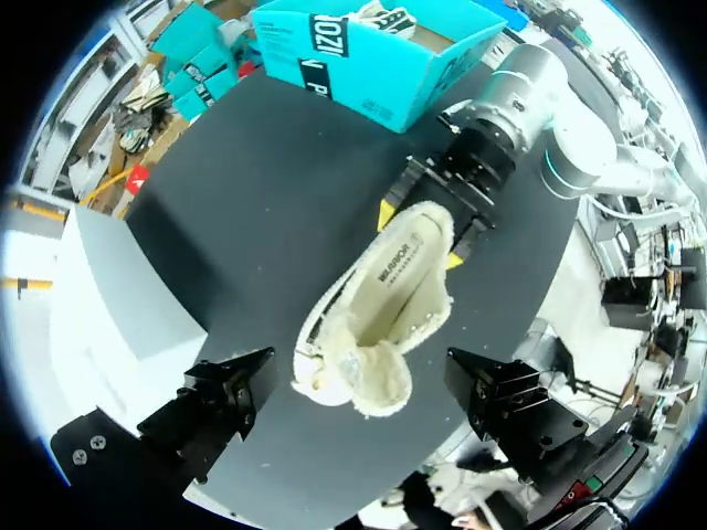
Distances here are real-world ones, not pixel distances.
The distance separating the point at [210, 345] and the point at [414, 336] is roughly 26 cm.
Relative to the camera, the point at [414, 336] sits at a depth of 19 cm.
The camera sees the point at [318, 449] at a depth of 26 cm.
In camera coordinates, the point at [401, 72] has a depth of 18 cm.
A string stretched from the point at [401, 72] to the point at [251, 366] would measure 29 cm.
The distance separating the point at [210, 130] and the point at [436, 235] is roughly 38 cm.
From the lens, the point at [210, 130] is about 27 cm away.
The point at [210, 345] appears at a camera distance of 26 cm.
